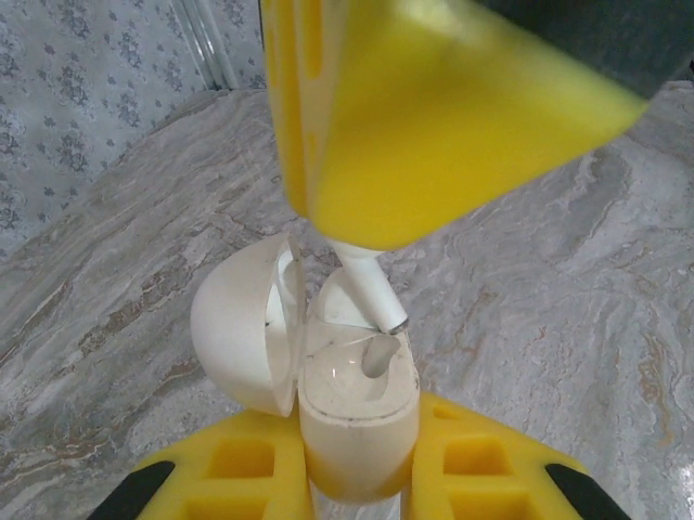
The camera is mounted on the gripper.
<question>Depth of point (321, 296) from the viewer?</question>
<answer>0.089m.</answer>
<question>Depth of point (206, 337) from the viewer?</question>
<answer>0.065m.</answer>
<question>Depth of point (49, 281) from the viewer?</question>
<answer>0.433m.</answer>
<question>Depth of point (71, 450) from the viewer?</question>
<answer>0.296m.</answer>
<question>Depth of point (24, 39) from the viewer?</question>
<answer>0.493m.</answer>
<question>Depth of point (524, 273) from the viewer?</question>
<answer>0.336m.</answer>
